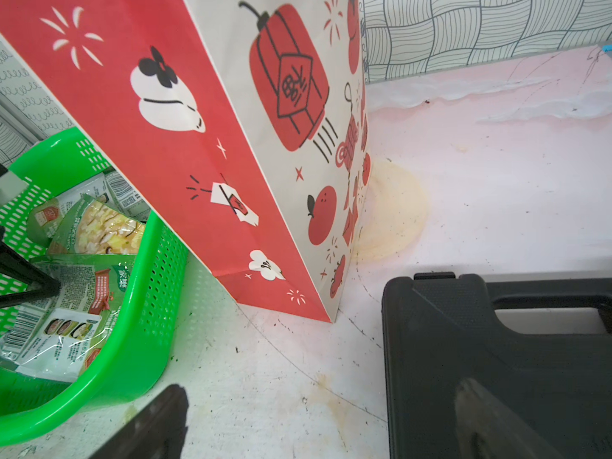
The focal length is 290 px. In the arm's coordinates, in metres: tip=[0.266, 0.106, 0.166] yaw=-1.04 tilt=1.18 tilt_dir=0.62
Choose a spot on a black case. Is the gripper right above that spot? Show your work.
Black case: pixel (531, 381)
Going straight down, the gripper lands at: (362, 450)
Error right in the picture ≈ 0.101 m
Error up in the picture ≈ 0.022 m
Picture right, in the arm's axes = (cos(yaw), sin(yaw)) = (cos(-1.04), sin(-1.04)) = (0.506, -0.862)
Picture up, in the arm's axes = (-sin(yaw), cos(yaw)) = (0.862, 0.506)
Move = error right × picture right + error up × picture up = 0.101 × (0.506, -0.862) + 0.022 × (0.862, 0.506) = (0.070, -0.076) m
New position = tip + move = (0.266, 0.106) + (0.070, -0.076) = (0.336, 0.030) m
Distance to move = √(0.070² + (-0.076)²) = 0.103 m
Lined up (within 0.02 m)? 0.103 ≥ 0.02, so no
